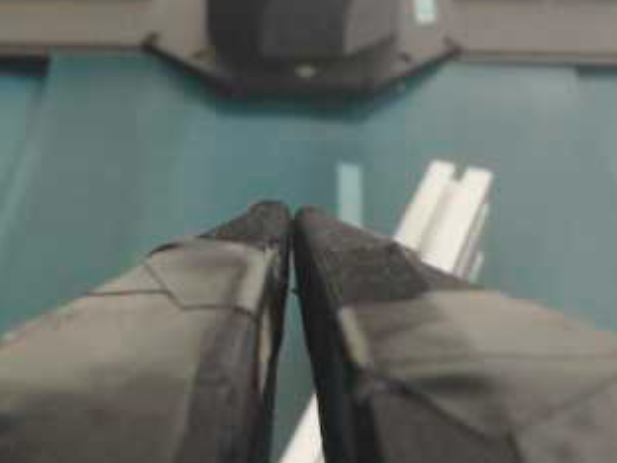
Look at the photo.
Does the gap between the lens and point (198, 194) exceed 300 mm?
yep
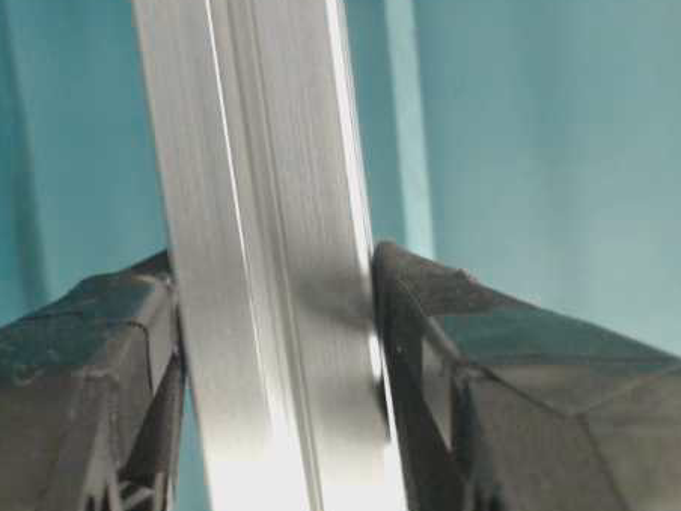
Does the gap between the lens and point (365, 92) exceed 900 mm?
nope
